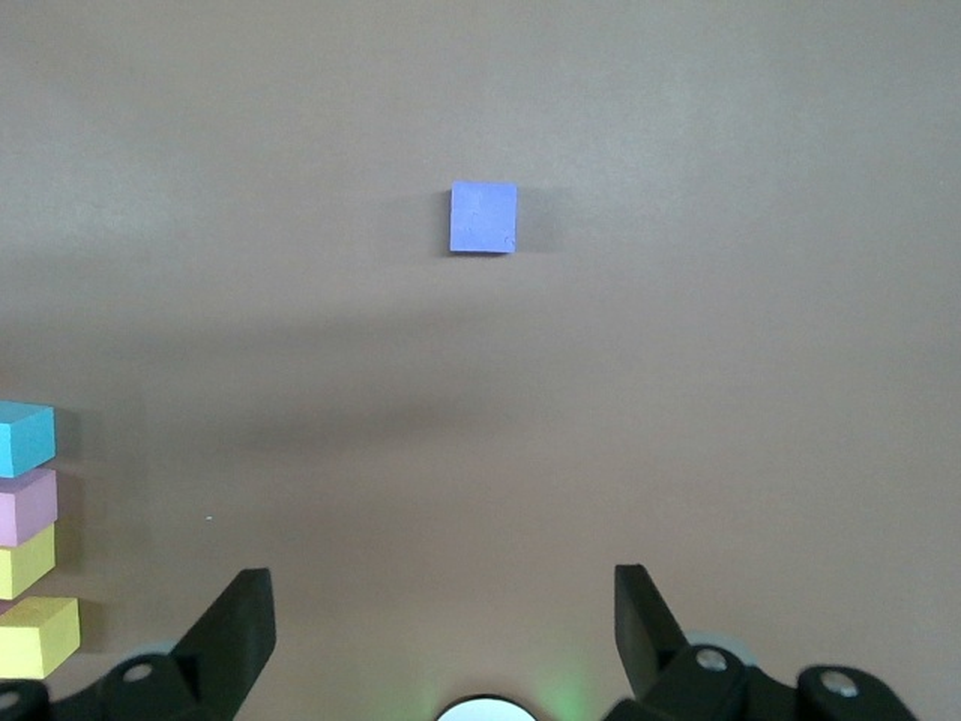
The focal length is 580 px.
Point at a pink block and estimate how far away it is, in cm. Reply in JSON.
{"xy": [27, 496], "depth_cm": 62.3}
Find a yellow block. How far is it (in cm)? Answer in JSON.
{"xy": [41, 627], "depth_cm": 64.9}
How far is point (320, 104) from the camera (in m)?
0.56
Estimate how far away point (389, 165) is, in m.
0.58
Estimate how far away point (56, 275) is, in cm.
60.7
